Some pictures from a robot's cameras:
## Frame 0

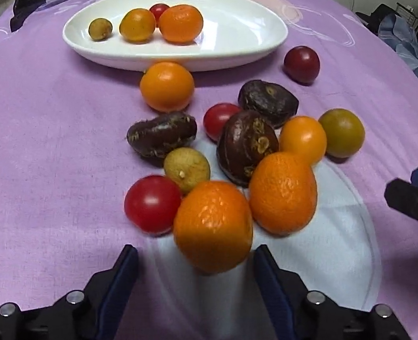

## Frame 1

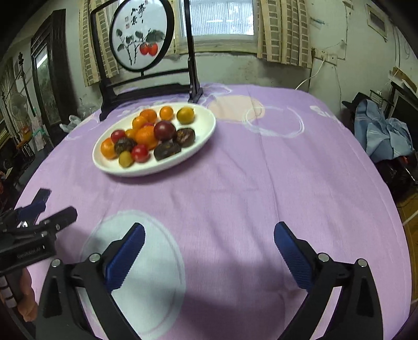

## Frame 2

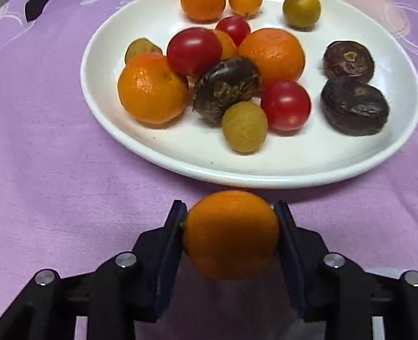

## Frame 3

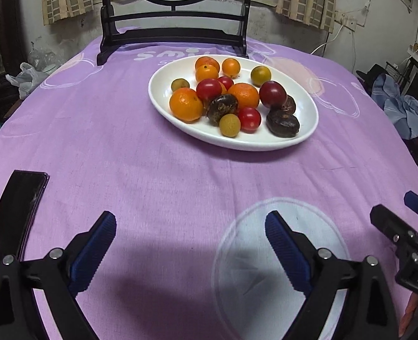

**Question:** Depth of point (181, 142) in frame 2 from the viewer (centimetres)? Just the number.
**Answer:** 15.9

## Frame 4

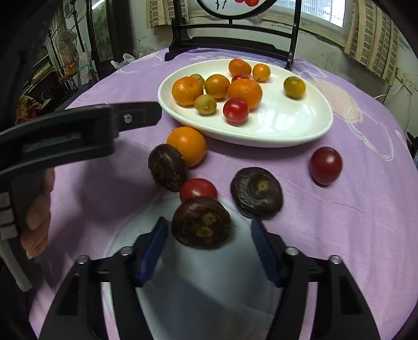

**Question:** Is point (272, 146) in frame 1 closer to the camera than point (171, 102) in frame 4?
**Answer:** No.

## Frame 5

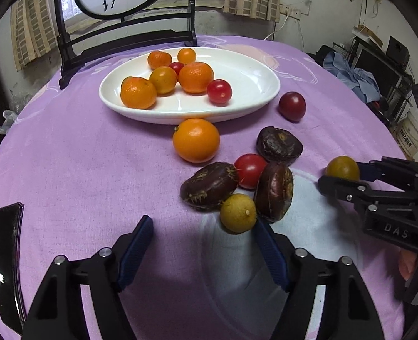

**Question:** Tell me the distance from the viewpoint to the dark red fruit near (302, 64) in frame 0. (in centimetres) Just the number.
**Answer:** 21.2

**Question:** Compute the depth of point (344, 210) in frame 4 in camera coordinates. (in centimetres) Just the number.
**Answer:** 12.5

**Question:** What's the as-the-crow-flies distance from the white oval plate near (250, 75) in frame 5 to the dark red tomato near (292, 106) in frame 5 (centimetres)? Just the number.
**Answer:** 11.1

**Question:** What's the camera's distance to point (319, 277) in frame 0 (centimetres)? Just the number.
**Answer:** 12.2

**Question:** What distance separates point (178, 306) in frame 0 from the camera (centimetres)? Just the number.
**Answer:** 10.7

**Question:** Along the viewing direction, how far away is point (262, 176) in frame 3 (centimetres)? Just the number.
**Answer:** 20.9

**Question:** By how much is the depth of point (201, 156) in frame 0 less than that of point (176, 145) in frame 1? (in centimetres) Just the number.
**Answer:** 11.1

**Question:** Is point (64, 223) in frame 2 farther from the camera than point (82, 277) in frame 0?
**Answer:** Yes.

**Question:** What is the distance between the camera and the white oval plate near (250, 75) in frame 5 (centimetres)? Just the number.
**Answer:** 25.5

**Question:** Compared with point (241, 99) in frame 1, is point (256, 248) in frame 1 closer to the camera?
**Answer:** Yes.

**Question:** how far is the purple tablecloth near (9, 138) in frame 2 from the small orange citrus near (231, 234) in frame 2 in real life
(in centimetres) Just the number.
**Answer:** 18.2

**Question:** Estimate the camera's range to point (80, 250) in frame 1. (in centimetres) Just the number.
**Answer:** 15.3

